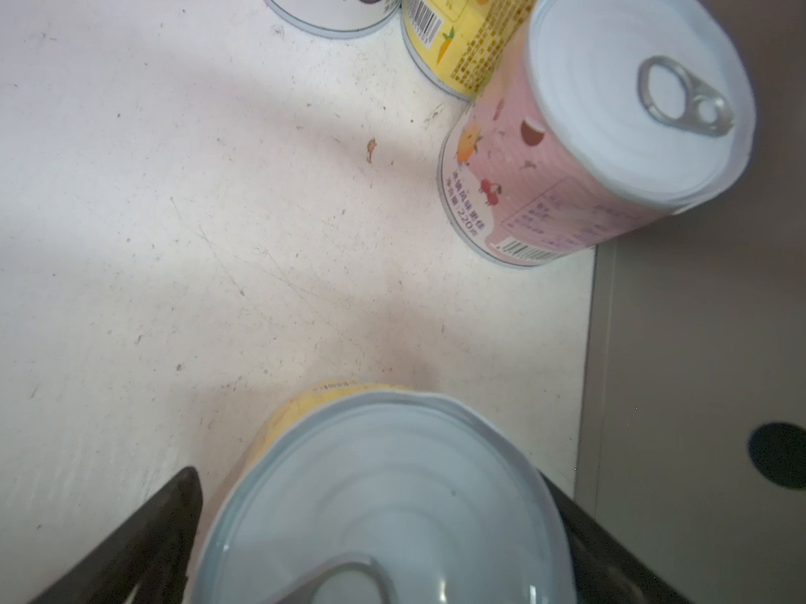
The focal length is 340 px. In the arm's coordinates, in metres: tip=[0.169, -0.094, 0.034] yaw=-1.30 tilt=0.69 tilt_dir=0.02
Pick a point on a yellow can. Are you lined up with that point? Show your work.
Yellow can: pixel (457, 34)
Where the gripper would land if lowered straight down: (334, 463)
Offset right in the image: about 0.045 m
Offset up in the image: about 0.155 m
Image right, in the arm's axes = (cos(yaw), sin(yaw)) = (cos(-1.30), sin(-1.30)) = (0.267, -0.964)
Image up, in the arm's axes = (-sin(yaw), cos(yaw)) = (0.964, 0.267)
Move = offset right * image right + offset up * image up = 0.045 * (0.267, -0.964) + 0.155 * (0.964, 0.267) = (0.161, -0.002) m
New position = tip + move = (0.169, -0.094) + (0.161, -0.002) = (0.330, -0.096) m
Length of the move = sqrt(0.161^2 + (-0.002)^2) = 0.161 m
Lined up (within 0.02 m)? 0.161 >= 0.02, so no
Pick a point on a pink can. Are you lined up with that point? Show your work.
Pink can: pixel (605, 133)
Where the gripper would land if lowered straight down: (334, 463)
Offset right in the image: about 0.066 m
Offset up in the image: about 0.092 m
Image right, in the arm's axes = (cos(yaw), sin(yaw)) = (cos(-1.30), sin(-1.30)) = (0.267, -0.964)
Image up, in the arm's axes = (-sin(yaw), cos(yaw)) = (0.964, 0.267)
Move = offset right * image right + offset up * image up = 0.066 * (0.267, -0.964) + 0.092 * (0.964, 0.267) = (0.106, -0.039) m
New position = tip + move = (0.169, -0.094) + (0.106, -0.039) = (0.275, -0.133) m
Length of the move = sqrt(0.106^2 + (-0.039)^2) = 0.113 m
Lined up (within 0.02 m)? 0.113 >= 0.02, so no
